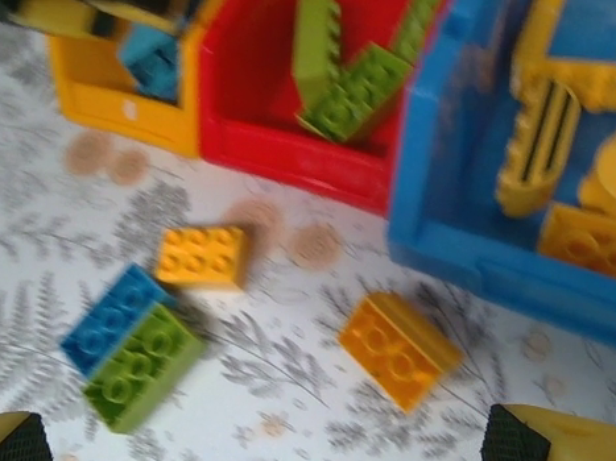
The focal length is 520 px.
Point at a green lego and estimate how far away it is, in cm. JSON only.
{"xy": [128, 387], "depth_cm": 26.9}
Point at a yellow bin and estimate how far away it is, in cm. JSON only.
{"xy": [95, 88], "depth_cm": 32.9}
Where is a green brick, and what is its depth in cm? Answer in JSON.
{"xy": [354, 104], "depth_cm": 28.9}
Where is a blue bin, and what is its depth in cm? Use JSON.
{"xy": [450, 231], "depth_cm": 21.2}
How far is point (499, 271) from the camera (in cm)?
20.2
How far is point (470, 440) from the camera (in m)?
0.230
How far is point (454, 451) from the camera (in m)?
0.230
